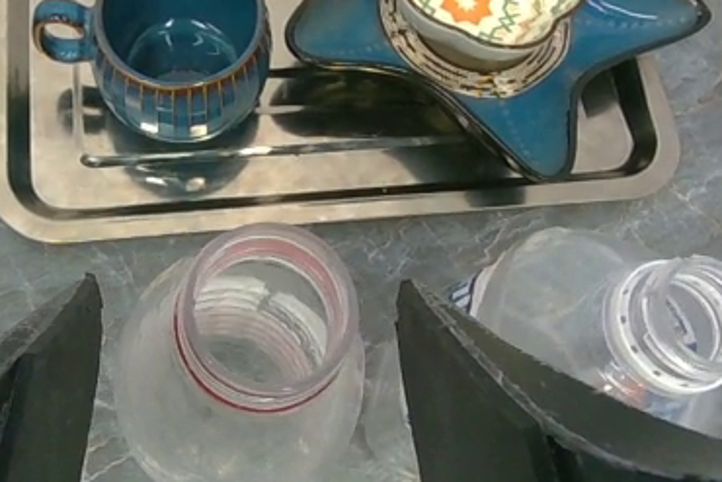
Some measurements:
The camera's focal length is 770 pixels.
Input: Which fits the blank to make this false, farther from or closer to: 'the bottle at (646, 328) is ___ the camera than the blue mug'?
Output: Farther from
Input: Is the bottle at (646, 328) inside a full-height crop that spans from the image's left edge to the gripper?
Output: No
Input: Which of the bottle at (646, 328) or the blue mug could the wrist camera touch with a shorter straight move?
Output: The bottle
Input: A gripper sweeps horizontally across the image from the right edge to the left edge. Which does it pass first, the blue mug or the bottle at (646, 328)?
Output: The bottle
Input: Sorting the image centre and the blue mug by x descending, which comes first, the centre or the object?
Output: The centre
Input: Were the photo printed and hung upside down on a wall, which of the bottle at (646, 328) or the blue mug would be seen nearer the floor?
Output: The blue mug
